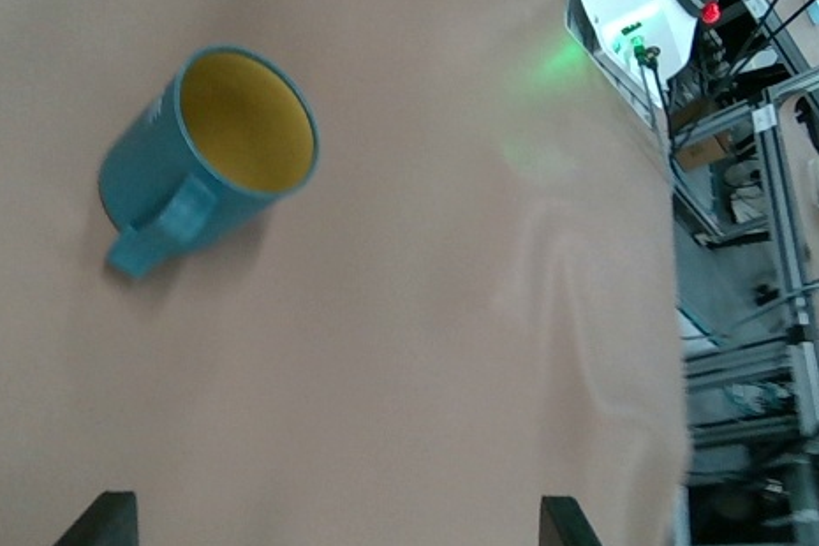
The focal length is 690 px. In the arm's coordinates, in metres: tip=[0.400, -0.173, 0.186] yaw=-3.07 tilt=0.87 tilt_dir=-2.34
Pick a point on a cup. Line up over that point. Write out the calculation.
Cup: at (226, 141)
Spot straight below the gripper: (68, 542)
Offset right in the picture ≈ 0.035 m
Offset up in the picture ≈ 0.202 m
Picture right, in the arm's axes = (cos(yaw), sin(yaw)) = (cos(-3.07), sin(-3.07)) = (-0.997, -0.072)
Picture up, in the arm's axes = (-sin(yaw), cos(yaw)) = (0.072, -0.997)
Move = offset right * picture right + offset up * picture up = 0.035 * (-0.997, -0.072) + 0.202 * (0.072, -0.997) = (-0.020, -0.204) m
Goal = tip + move = (0.400, -0.173) + (-0.020, -0.204) = (0.380, -0.377) m
Length of the move = sqrt((-0.020)^2 + (-0.204)^2) = 0.205 m
Already lined up (within 0.02 m)? 0.205 >= 0.02, so no
